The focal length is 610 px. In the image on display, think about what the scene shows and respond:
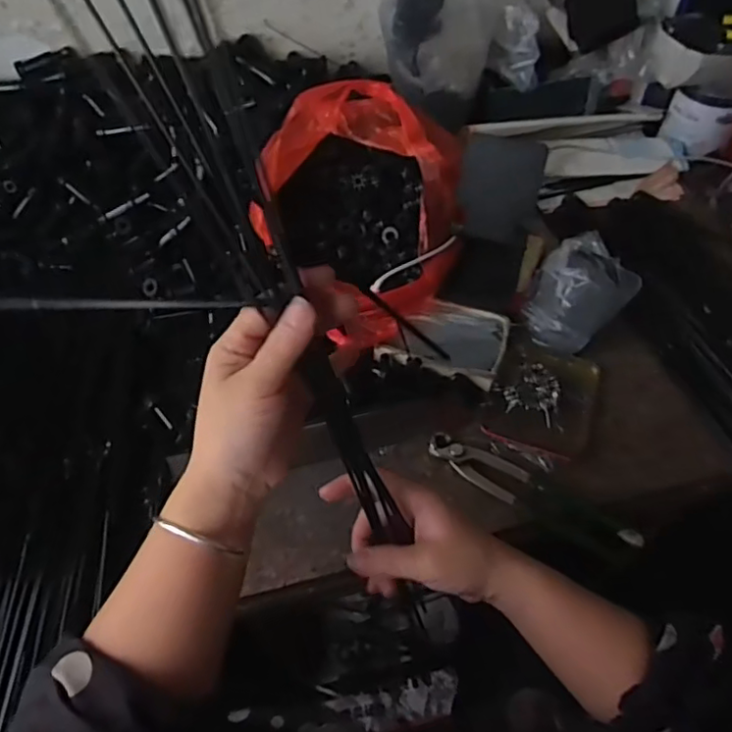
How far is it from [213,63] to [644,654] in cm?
76.6

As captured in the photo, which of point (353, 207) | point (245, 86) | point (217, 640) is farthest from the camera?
point (245, 86)

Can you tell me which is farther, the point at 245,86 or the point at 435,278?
the point at 245,86

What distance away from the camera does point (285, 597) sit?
44.49 inches

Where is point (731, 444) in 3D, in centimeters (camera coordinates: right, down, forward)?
(34.7, 7.5, 57.9)

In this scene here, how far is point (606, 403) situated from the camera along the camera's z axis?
2.057 feet

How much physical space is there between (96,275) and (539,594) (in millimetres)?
539

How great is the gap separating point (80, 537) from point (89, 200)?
16.20 inches

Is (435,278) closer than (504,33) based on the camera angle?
Yes

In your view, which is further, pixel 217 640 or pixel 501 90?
pixel 501 90

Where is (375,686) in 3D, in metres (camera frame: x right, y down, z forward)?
(0.017, 0.590, 1.126)

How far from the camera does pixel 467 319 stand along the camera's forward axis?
0.652 metres

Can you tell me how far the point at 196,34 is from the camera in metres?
0.773

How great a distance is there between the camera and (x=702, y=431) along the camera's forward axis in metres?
0.591

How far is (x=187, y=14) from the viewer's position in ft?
2.476

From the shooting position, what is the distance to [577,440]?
0.592m

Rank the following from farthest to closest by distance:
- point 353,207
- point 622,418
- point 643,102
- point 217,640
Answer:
point 643,102 > point 353,207 > point 622,418 > point 217,640

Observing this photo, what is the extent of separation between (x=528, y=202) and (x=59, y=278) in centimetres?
49.9

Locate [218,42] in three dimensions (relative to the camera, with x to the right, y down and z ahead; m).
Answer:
(-0.189, -0.415, 0.784)

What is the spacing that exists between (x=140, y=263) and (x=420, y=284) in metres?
0.301

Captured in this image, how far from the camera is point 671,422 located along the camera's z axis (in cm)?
60.2

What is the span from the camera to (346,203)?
0.681 m

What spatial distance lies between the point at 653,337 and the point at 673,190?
0.270 meters
